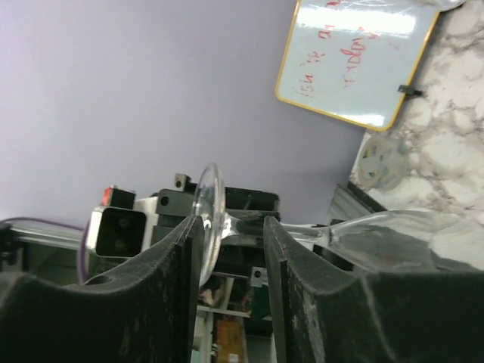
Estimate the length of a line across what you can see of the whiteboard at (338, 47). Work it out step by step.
Actual size ≈ 27.7 cm
Opposite edges: (289, 32), (413, 71)
Apparent size = √((413 − 289)² + (71 − 32)²) = 130 px
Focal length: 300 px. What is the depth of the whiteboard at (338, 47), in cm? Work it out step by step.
Distance from the camera = focal length × actual size / apparent size = 300 × 27.7 / 130 = 63.9 cm
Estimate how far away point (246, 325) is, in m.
2.92
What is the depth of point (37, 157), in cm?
76.0
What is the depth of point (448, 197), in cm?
44.9
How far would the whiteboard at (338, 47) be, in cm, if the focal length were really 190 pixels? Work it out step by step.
Distance from the camera = focal length × actual size / apparent size = 190 × 27.7 / 130 = 40.5 cm
